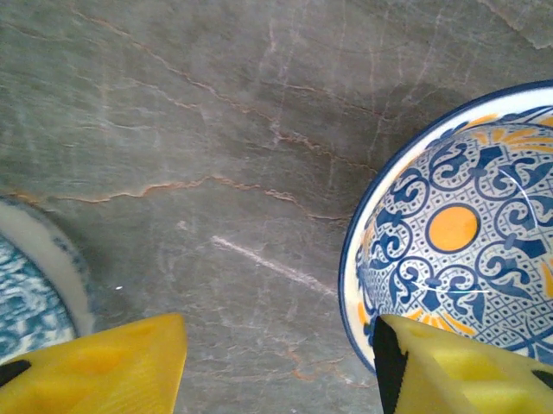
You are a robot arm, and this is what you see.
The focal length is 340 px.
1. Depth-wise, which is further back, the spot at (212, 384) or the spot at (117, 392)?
Farther: the spot at (212, 384)
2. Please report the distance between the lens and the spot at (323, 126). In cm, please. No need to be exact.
Roughly 15 centimetres from the viewpoint.
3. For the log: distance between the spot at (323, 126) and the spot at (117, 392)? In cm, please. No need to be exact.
Straight line: 12 centimetres.
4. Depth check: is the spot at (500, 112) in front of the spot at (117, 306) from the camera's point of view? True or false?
true
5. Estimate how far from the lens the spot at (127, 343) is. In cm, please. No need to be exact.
Close to 8 centimetres.
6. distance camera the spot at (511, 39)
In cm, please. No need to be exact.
The spot at (511, 39) sits about 14 centimetres away.
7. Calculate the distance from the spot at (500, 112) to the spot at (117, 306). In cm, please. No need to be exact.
Estimated: 19 centimetres.
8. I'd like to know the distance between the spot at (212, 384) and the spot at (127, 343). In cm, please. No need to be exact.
It's about 14 centimetres.
